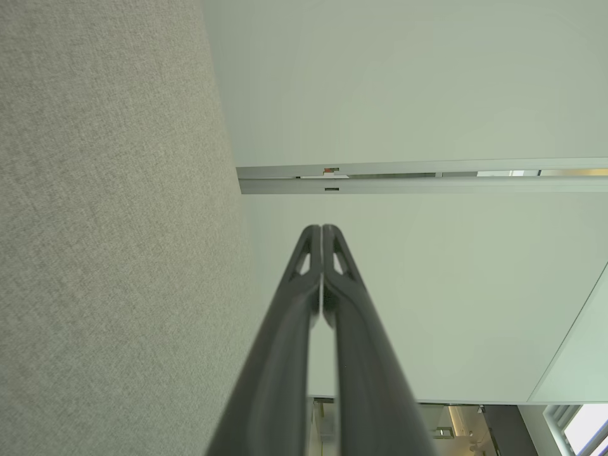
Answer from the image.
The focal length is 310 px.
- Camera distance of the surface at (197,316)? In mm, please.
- Somewhere near 301 mm.
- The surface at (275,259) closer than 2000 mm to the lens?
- Yes
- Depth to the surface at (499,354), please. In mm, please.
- Roughly 1066 mm.
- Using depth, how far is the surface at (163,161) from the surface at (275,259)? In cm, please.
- Roughly 64.7 cm.
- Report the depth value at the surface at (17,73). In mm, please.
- I'd say 139 mm.
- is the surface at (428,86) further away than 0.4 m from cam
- Yes
